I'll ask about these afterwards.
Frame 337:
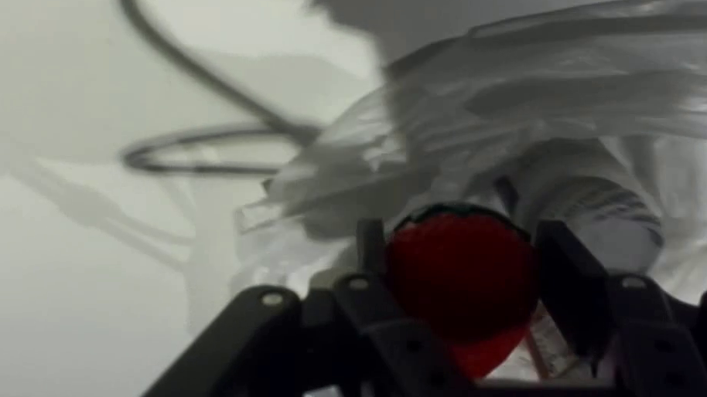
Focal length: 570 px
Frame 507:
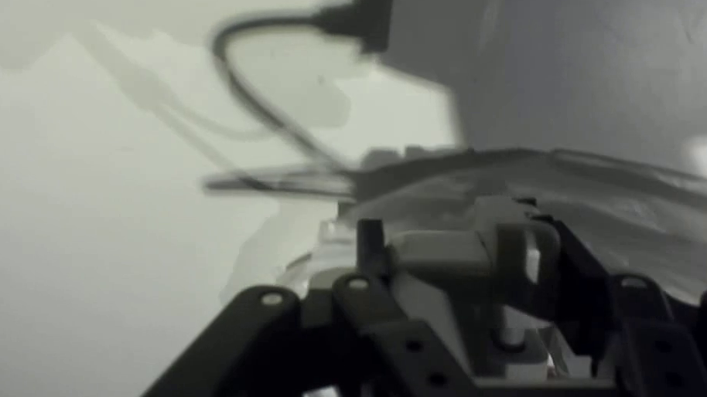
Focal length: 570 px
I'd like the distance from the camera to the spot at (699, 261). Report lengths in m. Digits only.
0.283
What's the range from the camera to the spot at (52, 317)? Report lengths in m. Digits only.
0.395
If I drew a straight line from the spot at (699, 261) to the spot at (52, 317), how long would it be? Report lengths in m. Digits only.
0.399
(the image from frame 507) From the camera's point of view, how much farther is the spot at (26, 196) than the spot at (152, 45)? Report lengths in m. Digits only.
0.060
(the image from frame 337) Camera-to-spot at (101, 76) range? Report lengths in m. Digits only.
0.241
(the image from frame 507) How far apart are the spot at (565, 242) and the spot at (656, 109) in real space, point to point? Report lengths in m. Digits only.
0.155
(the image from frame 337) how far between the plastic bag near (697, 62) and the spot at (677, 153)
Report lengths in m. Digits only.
0.044
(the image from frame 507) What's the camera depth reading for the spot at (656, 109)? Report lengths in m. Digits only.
0.267
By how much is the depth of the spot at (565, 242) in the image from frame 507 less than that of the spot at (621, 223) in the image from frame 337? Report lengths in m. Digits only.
0.035
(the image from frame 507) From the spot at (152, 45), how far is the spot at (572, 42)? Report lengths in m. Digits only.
0.203
